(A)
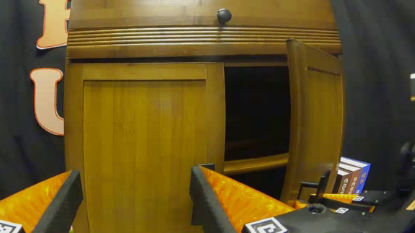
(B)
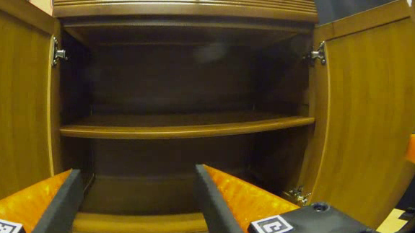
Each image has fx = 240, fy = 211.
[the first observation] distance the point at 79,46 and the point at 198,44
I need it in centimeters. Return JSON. {"result_cm": 21.2}
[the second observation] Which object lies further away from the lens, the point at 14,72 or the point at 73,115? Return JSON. {"result": "point at 73,115"}
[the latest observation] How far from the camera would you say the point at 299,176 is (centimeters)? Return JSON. {"result_cm": 56.3}
